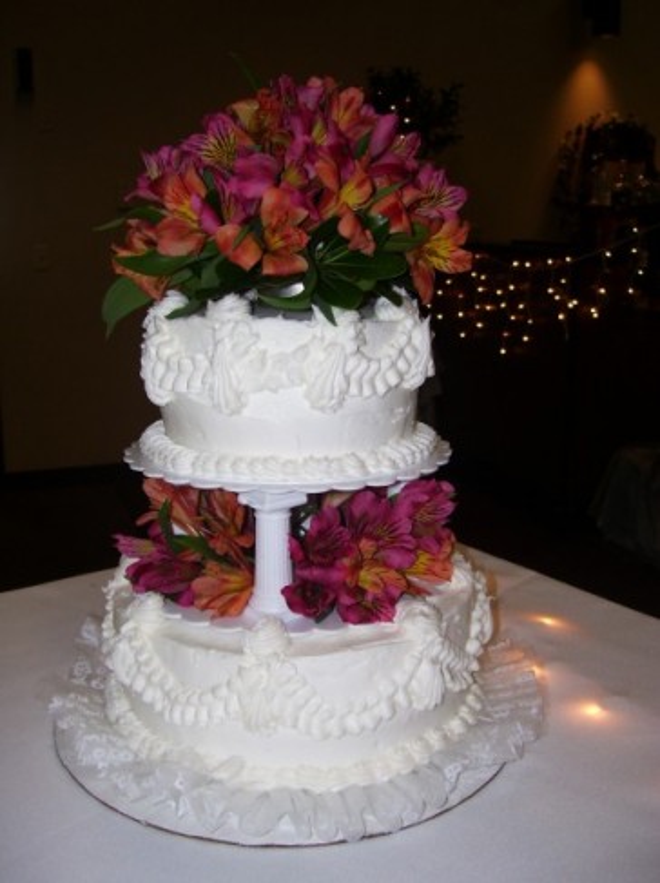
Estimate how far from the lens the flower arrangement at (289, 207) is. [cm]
About 108.6 centimeters from the camera.
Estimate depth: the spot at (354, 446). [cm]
Around 117.9 centimeters.
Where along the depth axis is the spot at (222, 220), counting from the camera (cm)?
I'd estimate 111.5 centimeters.
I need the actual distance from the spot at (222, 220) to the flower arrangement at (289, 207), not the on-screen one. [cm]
It comes to 5.9 centimeters.
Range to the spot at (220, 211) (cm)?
Approximately 112.1 centimeters.
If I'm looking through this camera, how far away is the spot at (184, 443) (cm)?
Around 120.3 centimeters.
